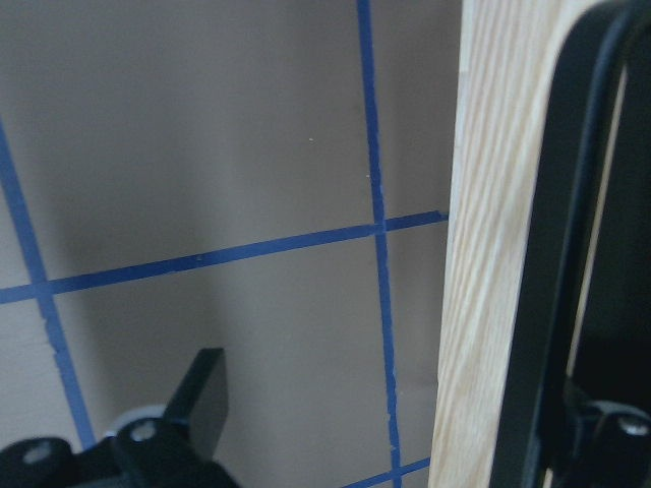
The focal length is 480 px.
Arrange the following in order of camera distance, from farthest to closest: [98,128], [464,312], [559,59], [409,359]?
1. [409,359]
2. [98,128]
3. [464,312]
4. [559,59]

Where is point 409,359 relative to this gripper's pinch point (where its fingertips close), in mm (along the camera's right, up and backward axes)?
(53, -61, -245)

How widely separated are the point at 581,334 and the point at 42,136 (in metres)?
0.29

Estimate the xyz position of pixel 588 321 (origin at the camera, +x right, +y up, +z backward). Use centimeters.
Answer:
(7.5, -2.3, -13.9)

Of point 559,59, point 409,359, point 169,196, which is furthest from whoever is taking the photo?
point 409,359

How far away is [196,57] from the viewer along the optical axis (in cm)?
29.4

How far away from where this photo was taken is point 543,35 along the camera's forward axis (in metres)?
0.16

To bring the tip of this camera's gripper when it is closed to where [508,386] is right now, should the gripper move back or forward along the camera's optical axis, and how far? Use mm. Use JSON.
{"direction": "back", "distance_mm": 27}

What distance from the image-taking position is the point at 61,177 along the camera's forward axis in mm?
286

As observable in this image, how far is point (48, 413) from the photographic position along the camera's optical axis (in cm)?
31.5

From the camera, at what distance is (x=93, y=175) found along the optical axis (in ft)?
0.95

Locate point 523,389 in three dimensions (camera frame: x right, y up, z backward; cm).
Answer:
(5.0, -3.9, -12.6)

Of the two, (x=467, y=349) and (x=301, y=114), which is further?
(x=301, y=114)

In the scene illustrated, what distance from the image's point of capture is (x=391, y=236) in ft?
1.21

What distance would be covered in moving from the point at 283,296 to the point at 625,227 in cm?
25.3

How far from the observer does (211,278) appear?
1.084ft

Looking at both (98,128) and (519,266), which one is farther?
(98,128)

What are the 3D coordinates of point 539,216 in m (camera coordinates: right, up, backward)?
(0.051, 0.007, -0.117)

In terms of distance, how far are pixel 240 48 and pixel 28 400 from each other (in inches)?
10.46

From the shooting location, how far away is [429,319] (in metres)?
0.40

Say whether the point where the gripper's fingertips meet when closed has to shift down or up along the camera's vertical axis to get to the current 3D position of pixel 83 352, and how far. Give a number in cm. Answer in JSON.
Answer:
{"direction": "down", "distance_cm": 3.4}

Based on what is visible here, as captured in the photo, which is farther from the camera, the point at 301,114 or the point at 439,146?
the point at 439,146

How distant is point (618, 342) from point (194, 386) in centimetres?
12.3

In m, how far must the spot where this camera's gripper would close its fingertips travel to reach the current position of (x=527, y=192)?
0.08

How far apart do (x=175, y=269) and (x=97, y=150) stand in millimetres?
89

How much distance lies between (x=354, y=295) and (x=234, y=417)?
0.428 ft

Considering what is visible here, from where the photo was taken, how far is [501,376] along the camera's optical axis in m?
0.20
